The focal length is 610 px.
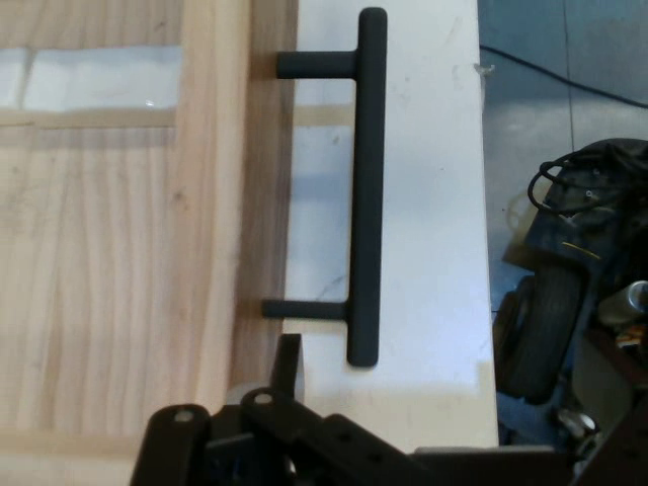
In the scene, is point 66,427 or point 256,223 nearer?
point 256,223

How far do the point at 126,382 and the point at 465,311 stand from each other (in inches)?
7.49

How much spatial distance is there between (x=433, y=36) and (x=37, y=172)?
24.8 cm

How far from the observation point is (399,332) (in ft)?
1.12

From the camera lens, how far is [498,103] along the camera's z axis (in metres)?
0.93

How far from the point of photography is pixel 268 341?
301 mm

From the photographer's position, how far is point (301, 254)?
0.36 meters

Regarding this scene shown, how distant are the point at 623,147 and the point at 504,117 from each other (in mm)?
214

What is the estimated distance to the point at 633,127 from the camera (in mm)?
893

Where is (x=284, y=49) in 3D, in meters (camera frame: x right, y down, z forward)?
(-0.022, -0.107, 0.340)

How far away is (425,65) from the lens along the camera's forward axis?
37.1 centimetres

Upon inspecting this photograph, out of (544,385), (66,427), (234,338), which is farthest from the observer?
(544,385)

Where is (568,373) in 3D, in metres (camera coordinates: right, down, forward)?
(0.287, 0.154, 0.728)

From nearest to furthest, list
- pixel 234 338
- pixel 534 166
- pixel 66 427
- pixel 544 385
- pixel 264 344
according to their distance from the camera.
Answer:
1. pixel 234 338
2. pixel 264 344
3. pixel 66 427
4. pixel 544 385
5. pixel 534 166

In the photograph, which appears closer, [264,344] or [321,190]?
[264,344]

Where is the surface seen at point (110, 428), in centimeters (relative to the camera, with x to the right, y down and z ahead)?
(-11.5, 10.1, 33.3)

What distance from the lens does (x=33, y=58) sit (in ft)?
1.17

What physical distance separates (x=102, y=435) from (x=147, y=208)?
0.13 metres

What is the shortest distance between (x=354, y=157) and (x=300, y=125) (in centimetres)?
10.6

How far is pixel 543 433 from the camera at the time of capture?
2.368ft

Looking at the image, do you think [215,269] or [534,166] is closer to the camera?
[215,269]

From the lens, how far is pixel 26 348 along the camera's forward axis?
349 millimetres

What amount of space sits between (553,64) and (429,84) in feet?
2.14
